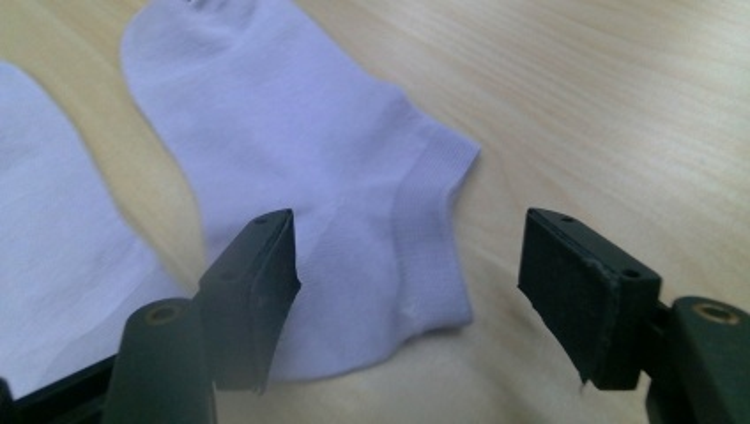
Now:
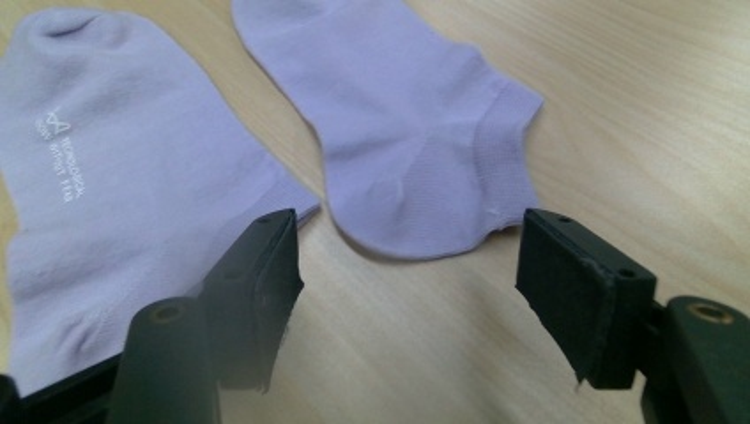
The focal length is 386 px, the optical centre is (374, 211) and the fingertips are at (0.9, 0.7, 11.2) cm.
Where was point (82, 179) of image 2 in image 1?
out of view
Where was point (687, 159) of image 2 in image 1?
[647, 214]
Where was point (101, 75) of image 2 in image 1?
out of view
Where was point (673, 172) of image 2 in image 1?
[630, 231]
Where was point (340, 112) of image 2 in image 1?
[233, 178]
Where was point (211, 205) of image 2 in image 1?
[56, 318]
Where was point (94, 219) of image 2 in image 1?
out of view
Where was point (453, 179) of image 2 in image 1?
[366, 262]
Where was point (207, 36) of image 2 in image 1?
[87, 84]
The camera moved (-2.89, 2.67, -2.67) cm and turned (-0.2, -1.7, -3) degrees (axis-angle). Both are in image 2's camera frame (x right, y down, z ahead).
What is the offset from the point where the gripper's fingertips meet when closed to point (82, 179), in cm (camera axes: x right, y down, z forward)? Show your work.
Match in image 1: out of view, so can't triangulate
Depth ~ 14.1 cm
Right of the camera = (x - centre x) * depth / focal length = (82 - 374) * 14.1 / 386 = -10.7 cm
Down from the camera = (y - centre y) * depth / focal length = (179 - 211) * 14.1 / 386 = -1.2 cm
From the fingertips = (right, down, depth) - fingertips = (-10.7, -1.2, 14.1) - (0.9, 0.7, 11.2) = (-11.6, -1.9, 2.9) cm
Between the fingers? no
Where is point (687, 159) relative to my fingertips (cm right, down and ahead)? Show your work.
Match in image 1: (647, 214)
Lens distortion: small
With the camera's turn undone = (647, 214) rotated by (0.2, 1.7, 3) degrees = (664, 228)
Disparity in y = 228 - 159 = 69 px
Pixels from centre = 228 - 211 = 17 px
Depth = (focal length * move down - pixels from centre * move ahead) / disparity = (386 * 2.67 - 17 * (-2.67)) / 69 = (1030.62 - (-45.39)) / 69 = 1076.01 / 69 = 15.6 cm
Right of the camera ~ 12.8 cm
Down from the camera ~ -2.1 cm
From the fingertips = (right, down, depth) - fingertips = (12.8, -2.1, 15.6) - (0.9, 0.7, 11.2) = (11.9, -2.8, 4.4) cm
Between the fingers? no
